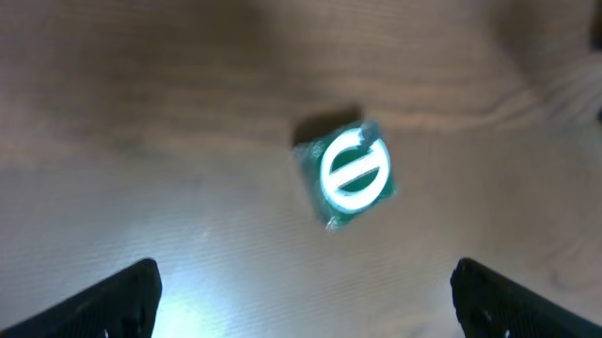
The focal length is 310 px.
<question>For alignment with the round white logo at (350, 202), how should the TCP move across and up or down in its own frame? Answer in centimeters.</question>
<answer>3.4 to the right and 4.6 down</answer>
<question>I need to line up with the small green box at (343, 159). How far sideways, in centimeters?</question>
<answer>2.9 to the right</answer>
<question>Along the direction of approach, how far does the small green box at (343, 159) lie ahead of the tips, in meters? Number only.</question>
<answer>0.128</answer>
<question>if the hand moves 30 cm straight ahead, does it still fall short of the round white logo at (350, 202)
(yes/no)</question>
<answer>no</answer>
